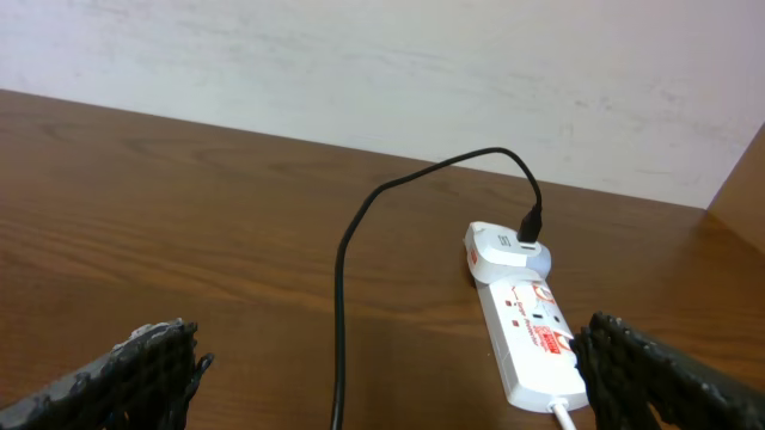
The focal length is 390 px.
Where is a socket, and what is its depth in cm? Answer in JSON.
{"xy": [532, 341], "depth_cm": 29.3}
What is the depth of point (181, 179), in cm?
46.0
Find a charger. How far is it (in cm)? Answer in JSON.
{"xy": [341, 300], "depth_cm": 32.7}
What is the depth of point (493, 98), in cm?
57.4
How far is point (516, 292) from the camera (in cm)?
33.6
